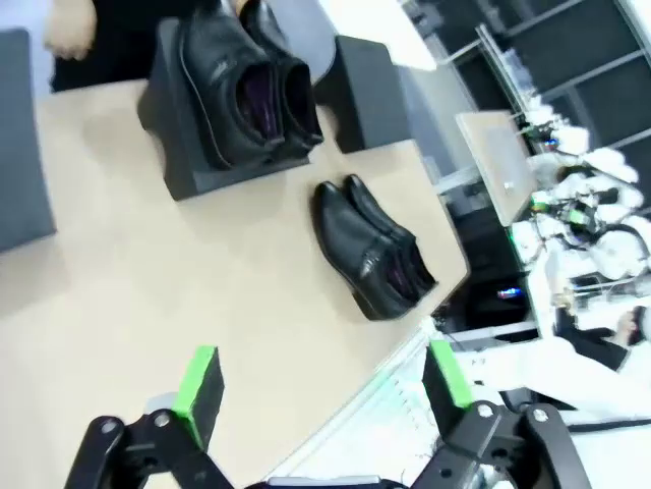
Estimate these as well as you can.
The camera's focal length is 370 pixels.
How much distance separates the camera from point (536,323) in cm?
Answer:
The camera is 167.3 centimeters from point (536,323).
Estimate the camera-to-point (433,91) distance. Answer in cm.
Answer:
About 360.8 centimeters from the camera.
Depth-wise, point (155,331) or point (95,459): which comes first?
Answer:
point (95,459)
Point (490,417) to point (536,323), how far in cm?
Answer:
Best guess: 193.3 centimeters.
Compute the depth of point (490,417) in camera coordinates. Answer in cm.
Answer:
8.7 centimeters.
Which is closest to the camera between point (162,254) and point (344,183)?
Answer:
Going with point (162,254).
